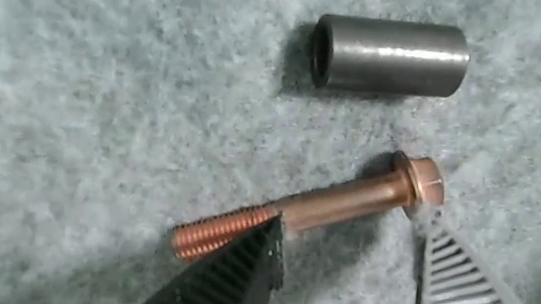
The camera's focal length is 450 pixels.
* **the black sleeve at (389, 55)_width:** 1.6 centimetres.
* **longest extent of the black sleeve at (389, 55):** 3.6 centimetres.
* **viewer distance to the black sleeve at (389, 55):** 9.8 centimetres.
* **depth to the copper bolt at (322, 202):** 11.8 centimetres.
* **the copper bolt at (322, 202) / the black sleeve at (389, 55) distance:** 4.2 centimetres.
